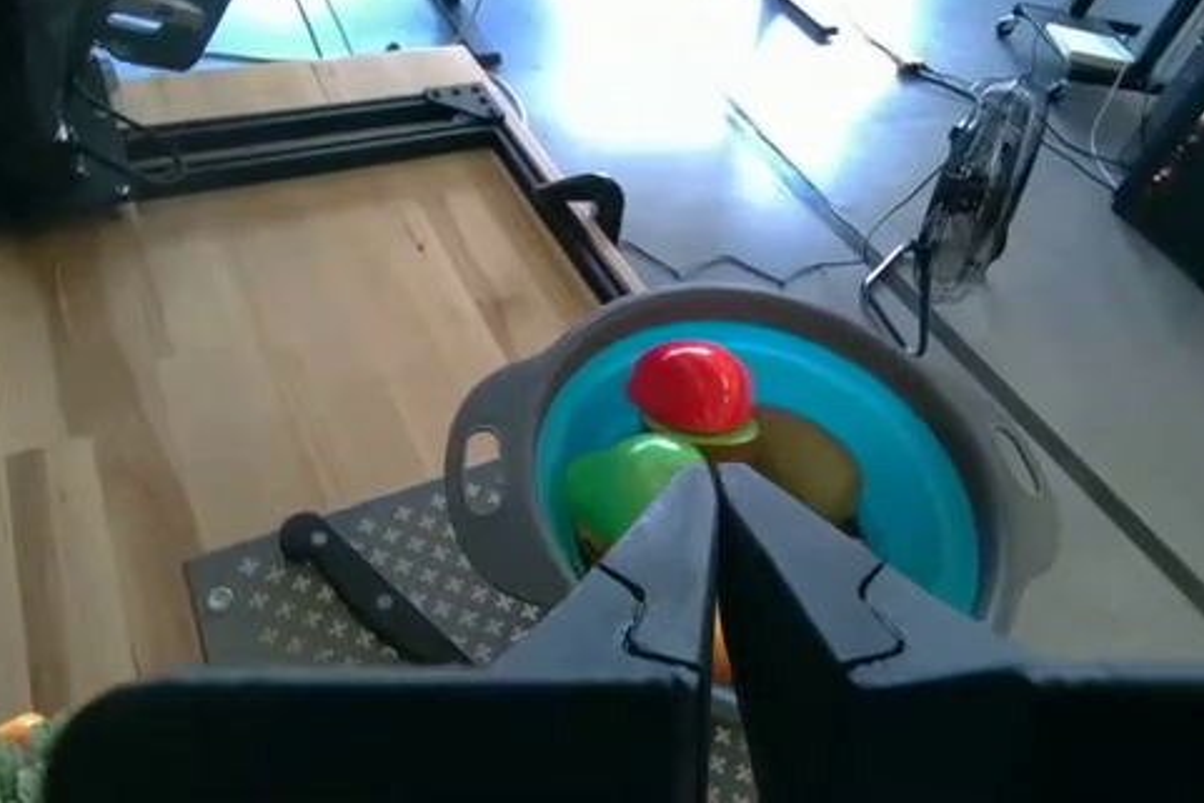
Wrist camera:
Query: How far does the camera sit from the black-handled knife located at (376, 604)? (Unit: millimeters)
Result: 317 mm
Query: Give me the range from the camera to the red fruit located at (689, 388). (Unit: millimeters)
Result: 337 mm
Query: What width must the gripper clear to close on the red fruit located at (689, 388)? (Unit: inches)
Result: 2 in
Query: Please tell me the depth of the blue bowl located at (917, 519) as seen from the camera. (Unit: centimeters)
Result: 35 cm
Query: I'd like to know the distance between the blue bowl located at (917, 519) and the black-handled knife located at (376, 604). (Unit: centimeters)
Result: 23 cm
